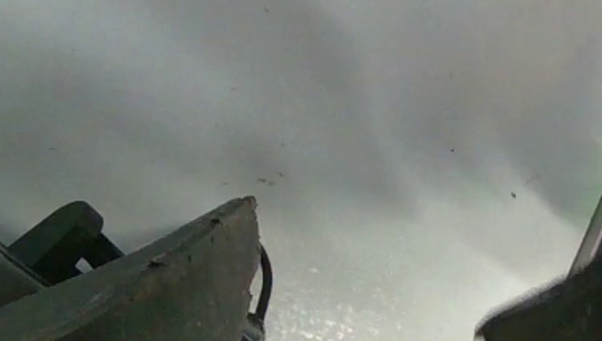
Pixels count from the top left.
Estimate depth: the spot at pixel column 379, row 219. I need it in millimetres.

304 mm.

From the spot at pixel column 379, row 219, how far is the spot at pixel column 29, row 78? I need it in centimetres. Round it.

15 cm.

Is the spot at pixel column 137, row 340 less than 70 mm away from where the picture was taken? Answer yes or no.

No.

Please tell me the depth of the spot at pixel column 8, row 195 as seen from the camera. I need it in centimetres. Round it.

22 cm.

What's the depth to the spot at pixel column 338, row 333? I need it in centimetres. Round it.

30 cm.

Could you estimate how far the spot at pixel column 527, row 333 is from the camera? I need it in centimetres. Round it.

27 cm.

